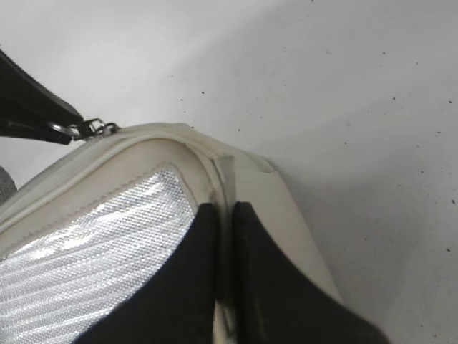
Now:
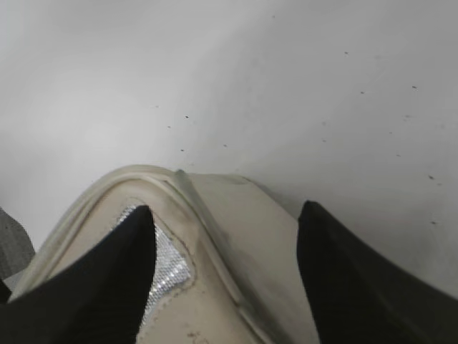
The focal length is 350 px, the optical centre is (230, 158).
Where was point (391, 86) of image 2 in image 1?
[431, 95]
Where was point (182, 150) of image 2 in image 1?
[191, 124]
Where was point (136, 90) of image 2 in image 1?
[152, 52]
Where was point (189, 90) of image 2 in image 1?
[211, 62]
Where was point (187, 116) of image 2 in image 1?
[202, 91]
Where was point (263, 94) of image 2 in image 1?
[291, 80]
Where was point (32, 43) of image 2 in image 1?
out of view
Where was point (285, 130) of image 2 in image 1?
[308, 122]
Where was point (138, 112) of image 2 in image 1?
[150, 75]
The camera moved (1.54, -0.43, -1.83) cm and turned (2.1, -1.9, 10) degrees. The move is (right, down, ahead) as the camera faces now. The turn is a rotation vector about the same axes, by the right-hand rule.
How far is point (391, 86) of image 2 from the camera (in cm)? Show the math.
In image 1: (431, 95)
Lens distortion: small
Corrected for the turn = (431, 95) rotated by (-2.1, 1.9, -10) degrees = (432, 72)
Disparity in x = 432 - 391 = 41 px
Pixels from centre = 432 - 230 = 202 px
Depth = (focal length · move right - pixels from centre · move ahead) / disparity = (350 · 1.54 - 202 · (-1.83)) / 41 = (539 - (-369.66)) / 41 = 908.66 / 41 = 22.2 cm
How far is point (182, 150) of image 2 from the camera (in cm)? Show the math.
In image 1: (191, 124)
Lens distortion: small
Corrected for the turn = (191, 124) rotated by (-2.1, 1.9, -10) degrees = (199, 143)
Disparity in x = 199 - 182 = 17 px
Pixels from centre = 199 - 230 = -31 px
Depth = (focal length · move right - pixels from centre · move ahead) / disparity = (350 · 1.54 - (-31) · (-1.83)) / 17 = (539 - 56.73) / 17 = 482.27 / 17 = 28.4 cm
